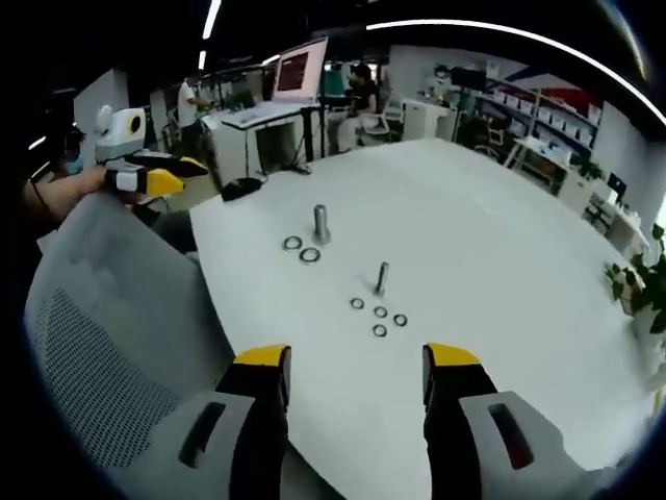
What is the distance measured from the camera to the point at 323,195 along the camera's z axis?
19.86 inches

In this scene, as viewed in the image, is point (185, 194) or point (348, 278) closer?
point (348, 278)

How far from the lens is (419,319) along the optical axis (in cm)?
27.6

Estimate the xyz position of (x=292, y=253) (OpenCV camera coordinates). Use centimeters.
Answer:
(-9.3, 0.8, 36.0)

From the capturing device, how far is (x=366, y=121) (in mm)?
2196

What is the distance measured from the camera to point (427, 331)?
0.26 meters

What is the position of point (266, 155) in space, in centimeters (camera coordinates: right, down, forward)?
(-88.5, -100.8, 212.2)

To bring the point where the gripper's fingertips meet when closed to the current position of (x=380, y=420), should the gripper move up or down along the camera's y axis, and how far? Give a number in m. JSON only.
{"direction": "down", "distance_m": 0.127}

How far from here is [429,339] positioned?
0.25 metres

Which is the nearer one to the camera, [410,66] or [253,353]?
[253,353]

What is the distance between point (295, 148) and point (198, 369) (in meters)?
2.41

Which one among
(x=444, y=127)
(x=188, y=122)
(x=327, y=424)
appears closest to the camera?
(x=327, y=424)

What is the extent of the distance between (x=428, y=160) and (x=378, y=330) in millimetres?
681

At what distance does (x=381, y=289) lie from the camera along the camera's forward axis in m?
0.30

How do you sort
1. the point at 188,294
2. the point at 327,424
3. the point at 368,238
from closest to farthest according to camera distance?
the point at 327,424
the point at 188,294
the point at 368,238

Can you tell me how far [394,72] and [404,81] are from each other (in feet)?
1.01

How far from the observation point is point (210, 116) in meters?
2.49

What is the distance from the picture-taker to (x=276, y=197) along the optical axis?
0.50 meters

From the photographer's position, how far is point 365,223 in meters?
0.43

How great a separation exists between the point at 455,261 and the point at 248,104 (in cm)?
333.0

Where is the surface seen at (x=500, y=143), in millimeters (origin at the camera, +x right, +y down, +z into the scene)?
(3284, -2299, 3565)

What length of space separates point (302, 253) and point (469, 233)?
1.117ft

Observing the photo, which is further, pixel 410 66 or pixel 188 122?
pixel 410 66

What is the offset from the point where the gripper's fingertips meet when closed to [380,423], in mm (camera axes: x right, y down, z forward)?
(22, 130, 51)

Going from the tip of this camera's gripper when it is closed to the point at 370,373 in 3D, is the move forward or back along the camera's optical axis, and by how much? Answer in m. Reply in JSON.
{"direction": "forward", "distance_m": 0.096}

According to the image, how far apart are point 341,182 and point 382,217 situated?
0.576 ft

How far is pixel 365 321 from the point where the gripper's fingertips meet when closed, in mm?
152
